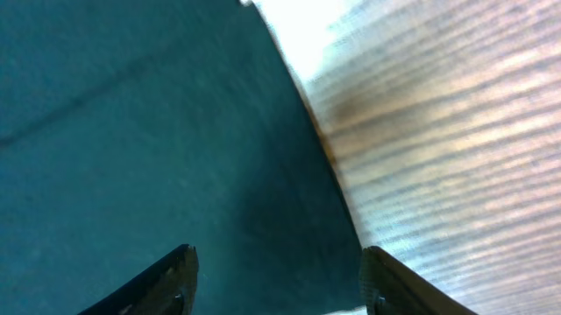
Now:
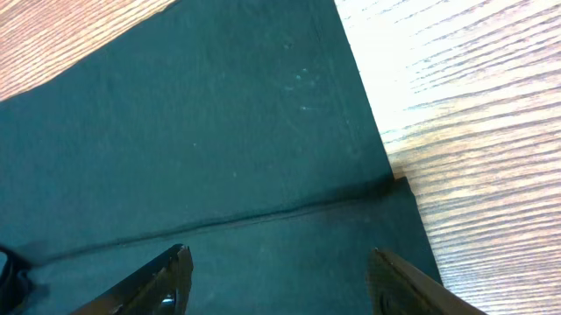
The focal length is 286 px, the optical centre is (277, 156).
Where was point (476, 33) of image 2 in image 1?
[450, 2]
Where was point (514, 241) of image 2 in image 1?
[506, 285]
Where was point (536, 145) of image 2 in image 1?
[535, 163]
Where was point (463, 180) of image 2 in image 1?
[440, 217]
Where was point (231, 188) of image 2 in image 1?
[130, 254]
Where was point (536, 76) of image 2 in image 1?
[537, 65]
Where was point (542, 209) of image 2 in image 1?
[541, 244]
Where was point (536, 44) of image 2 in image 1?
[537, 14]
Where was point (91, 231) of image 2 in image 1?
out of view
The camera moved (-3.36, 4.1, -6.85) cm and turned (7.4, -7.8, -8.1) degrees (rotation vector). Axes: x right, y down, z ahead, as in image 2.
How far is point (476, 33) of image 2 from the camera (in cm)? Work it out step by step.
Match in image 1: (450, 2)
Lens distortion: small
Without the rotation = (450, 2) rotated by (-7.4, 7.8, 8.1) degrees = (515, 63)
Shift in x = 515 - 476 = 39 px
Pixels from centre = 515 - 277 = 238 px
Depth = (focal length * move right - pixels from centre * move ahead) / shift = (286 * (-3.36) - 238 * (-6.85)) / 39 = (-960.96 - (-1630.3)) / 39 = 669.34 / 39 = 17.2 cm
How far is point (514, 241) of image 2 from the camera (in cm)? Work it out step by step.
Match in image 1: (506, 285)
Lens distortion: small
Without the rotation = (506, 285) rotated by (-7.4, 7.8, 8.1) degrees = (574, 397)
Shift in y = 397 - 241 = 156 px
Pixels from centre = 397 - 156 = 241 px
Depth = (focal length * move down - pixels from centre * move ahead) / shift = (286 * 4.1 - 241 * (-6.85)) / 156 = (1172.6 - (-1650.85)) / 156 = 2823.45 / 156 = 18.1 cm
